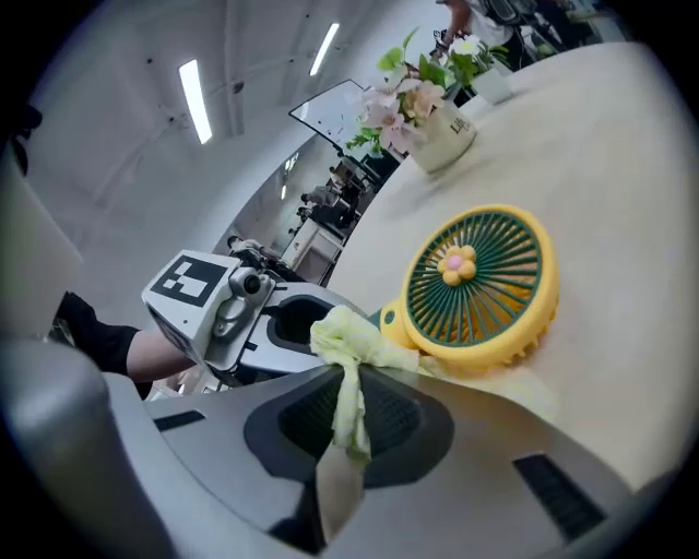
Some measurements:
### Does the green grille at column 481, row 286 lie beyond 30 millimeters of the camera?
Yep

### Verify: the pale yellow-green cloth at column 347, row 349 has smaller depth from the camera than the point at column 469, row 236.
Nope

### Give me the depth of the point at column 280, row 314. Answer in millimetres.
149 millimeters

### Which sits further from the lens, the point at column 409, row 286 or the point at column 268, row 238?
The point at column 268, row 238

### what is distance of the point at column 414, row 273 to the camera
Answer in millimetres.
100 millimeters

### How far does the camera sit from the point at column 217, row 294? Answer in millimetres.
109 millimeters

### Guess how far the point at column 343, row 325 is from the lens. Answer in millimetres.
106 millimeters

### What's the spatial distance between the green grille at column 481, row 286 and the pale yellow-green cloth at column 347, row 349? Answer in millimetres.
85 millimeters

